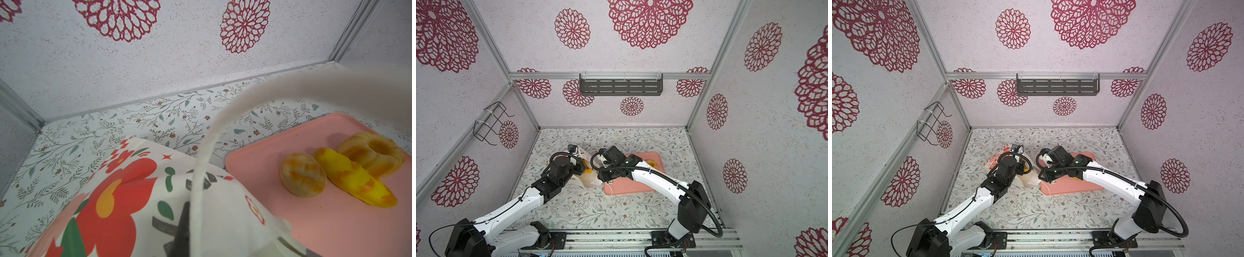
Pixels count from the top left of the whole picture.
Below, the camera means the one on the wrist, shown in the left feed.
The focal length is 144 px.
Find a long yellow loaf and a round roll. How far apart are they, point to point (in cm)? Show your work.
Long yellow loaf: at (354, 178), depth ~ 26.5 cm
Round roll: at (301, 175), depth ~ 26.6 cm
Offset in the image plane ~ 9.5 cm
Depth offset = 26.6 - 26.5 = 0.1 cm
Straight-line distance = sqrt(offset in the image plane**2 + depth offset**2) = sqrt(9.5**2 + 0.1**2) = 9.5 cm
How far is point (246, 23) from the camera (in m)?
0.468
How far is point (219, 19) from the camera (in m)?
0.441
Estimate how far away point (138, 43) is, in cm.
42.7
